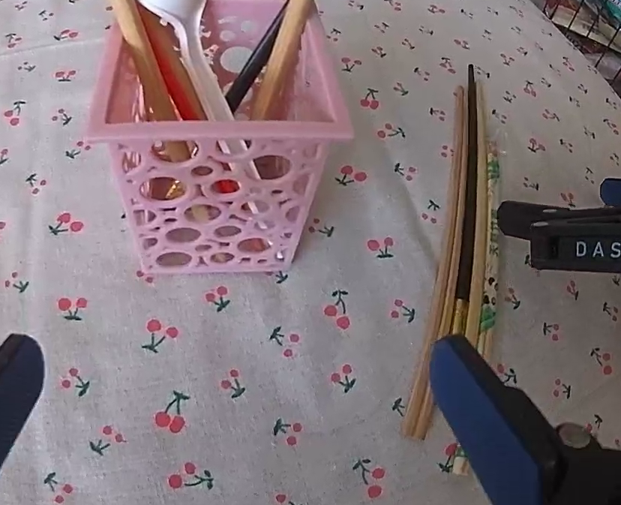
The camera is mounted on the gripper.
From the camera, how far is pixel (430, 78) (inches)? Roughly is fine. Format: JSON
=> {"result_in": 12}
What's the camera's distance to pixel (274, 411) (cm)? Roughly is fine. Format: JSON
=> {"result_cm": 18}
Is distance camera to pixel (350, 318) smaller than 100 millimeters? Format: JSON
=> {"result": false}
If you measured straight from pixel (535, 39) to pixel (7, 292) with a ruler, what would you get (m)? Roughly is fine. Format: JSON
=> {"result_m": 0.46}
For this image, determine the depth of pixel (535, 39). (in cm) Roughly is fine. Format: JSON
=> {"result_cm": 37}
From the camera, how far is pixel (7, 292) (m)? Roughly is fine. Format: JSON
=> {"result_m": 0.18}
